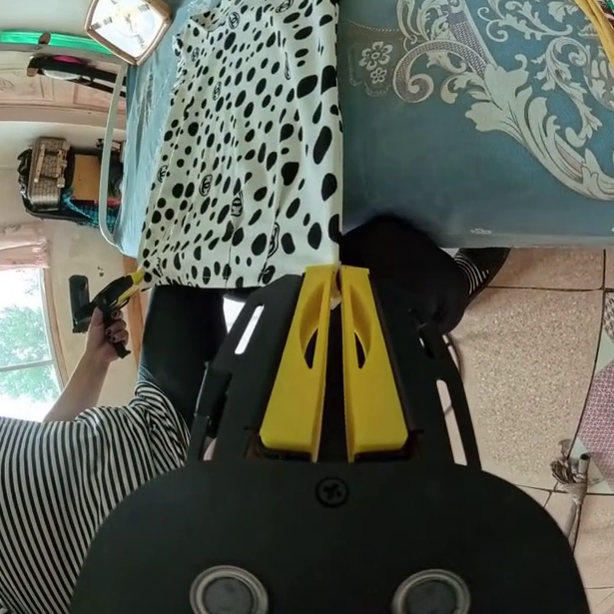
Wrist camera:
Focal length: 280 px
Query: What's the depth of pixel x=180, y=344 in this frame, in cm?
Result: 51.7 centimetres
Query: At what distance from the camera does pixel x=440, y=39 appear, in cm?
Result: 16.5 centimetres
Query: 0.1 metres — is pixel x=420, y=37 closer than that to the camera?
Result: no
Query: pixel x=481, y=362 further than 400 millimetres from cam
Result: yes
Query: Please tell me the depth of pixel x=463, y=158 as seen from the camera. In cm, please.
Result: 18.3 centimetres
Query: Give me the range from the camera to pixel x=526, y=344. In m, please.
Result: 0.598 metres
